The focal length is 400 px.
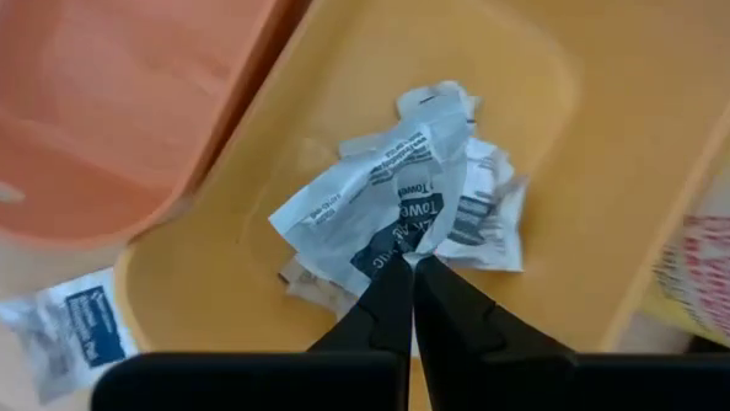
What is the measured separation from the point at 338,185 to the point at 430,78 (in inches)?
3.22

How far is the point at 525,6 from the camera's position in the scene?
18.3 centimetres

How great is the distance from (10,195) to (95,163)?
0.052 meters

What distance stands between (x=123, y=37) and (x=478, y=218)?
177mm

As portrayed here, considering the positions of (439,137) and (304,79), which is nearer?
(439,137)

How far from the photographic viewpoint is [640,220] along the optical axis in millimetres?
137

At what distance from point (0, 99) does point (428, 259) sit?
19.5 cm

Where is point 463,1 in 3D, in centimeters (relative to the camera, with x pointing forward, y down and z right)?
(18.7, -9.7, 4.7)

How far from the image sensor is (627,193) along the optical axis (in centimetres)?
14.7

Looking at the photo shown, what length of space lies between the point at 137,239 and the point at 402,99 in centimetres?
12.7

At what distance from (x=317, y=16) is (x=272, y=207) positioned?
0.085 meters

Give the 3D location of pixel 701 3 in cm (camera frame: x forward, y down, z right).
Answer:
(13.5, -7.1, 11.7)

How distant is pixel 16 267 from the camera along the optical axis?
0.176m

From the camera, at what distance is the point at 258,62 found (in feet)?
0.418

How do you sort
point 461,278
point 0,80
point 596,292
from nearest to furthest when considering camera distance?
point 461,278 < point 596,292 < point 0,80

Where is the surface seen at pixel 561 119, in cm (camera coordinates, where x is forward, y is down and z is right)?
(19.4, -4.2, 9.7)

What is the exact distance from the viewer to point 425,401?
0.516 feet

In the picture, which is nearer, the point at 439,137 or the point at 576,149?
the point at 439,137

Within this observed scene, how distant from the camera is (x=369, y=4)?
0.182 metres

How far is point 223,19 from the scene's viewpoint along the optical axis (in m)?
0.178

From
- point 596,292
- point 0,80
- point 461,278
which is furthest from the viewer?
point 0,80

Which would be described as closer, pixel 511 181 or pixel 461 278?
pixel 461 278

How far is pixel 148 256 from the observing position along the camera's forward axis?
117 millimetres
